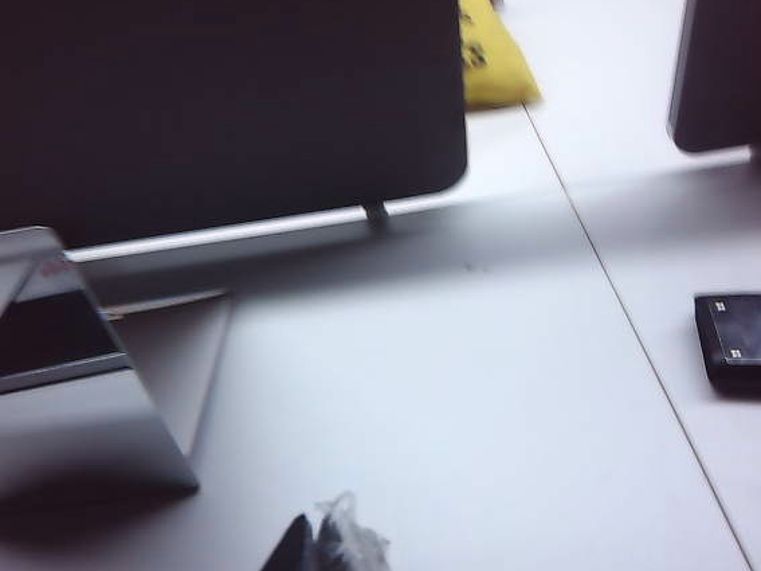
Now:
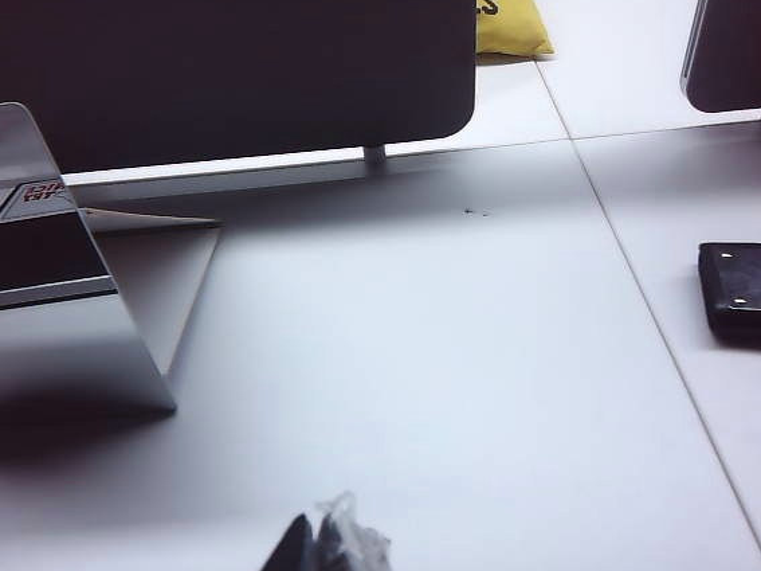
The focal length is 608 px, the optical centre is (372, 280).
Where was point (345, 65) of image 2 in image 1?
[342, 136]
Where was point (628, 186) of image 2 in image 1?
[623, 234]
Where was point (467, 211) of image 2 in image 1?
[468, 267]
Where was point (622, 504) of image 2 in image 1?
[632, 566]
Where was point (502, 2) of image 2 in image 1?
[489, 53]
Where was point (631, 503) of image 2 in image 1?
[641, 565]
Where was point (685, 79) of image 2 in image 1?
[671, 125]
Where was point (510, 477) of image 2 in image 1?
[523, 543]
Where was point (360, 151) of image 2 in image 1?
[361, 210]
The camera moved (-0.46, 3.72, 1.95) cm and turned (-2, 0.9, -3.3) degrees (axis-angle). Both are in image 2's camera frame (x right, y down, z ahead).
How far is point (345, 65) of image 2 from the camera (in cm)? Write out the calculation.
In image 1: (342, 136)
Lens distortion: small
Without the rotation = (342, 136) rotated by (2, -0.9, 3.3) degrees = (341, 111)
Parallax in y = 111 - 65 = 46 px
Pixels from centre = 111 - 280 = -169 px
Depth = (focal length * move down - pixels from centre * move ahead) / parallax = (608 * 3.72 - (-169) * 1.95) / 46 = (2261.76 - (-329.55)) / 46 = 2591.31 / 46 = 56.3 cm
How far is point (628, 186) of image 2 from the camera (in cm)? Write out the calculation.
In image 1: (623, 234)
Lens distortion: small
Without the rotation = (623, 234) rotated by (2, -0.9, 3.3) degrees = (615, 227)
Parallax in y = 227 - 186 = 41 px
Pixels from centre = 227 - 280 = -53 px
Depth = (focal length * move down - pixels from centre * move ahead) / parallax = (608 * 3.72 - (-53) * 1.95) / 41 = (2261.76 - (-103.35)) / 41 = 2365.11 / 41 = 57.7 cm
